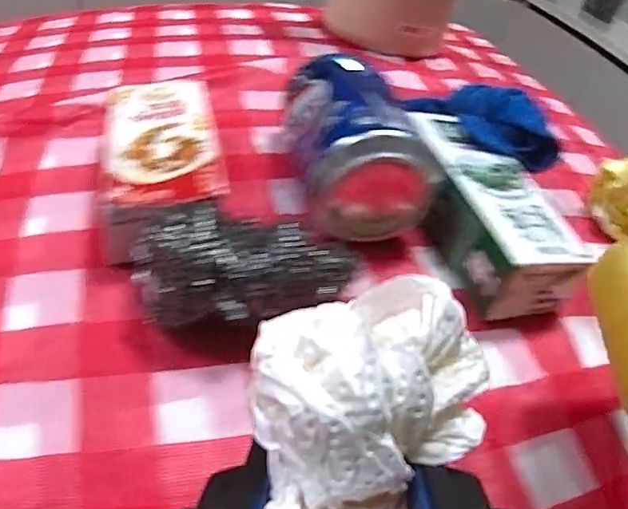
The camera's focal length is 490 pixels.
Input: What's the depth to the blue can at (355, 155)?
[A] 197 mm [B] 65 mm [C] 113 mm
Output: A
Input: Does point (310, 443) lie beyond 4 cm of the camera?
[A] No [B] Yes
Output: B
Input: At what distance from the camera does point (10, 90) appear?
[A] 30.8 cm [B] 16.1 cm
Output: A
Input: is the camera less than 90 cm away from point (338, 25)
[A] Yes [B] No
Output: A
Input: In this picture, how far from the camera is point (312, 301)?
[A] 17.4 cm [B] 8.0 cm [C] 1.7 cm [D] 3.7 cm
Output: A
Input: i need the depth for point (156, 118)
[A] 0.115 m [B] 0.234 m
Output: B
